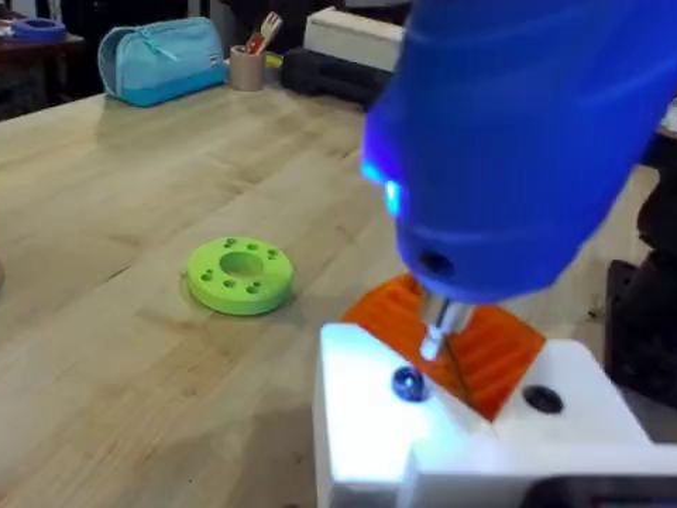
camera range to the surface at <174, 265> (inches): 17.3
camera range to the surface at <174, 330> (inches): 14.8
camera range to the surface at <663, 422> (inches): 15.7
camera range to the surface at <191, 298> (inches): 16.1
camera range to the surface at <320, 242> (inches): 20.4
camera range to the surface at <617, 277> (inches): 21.7
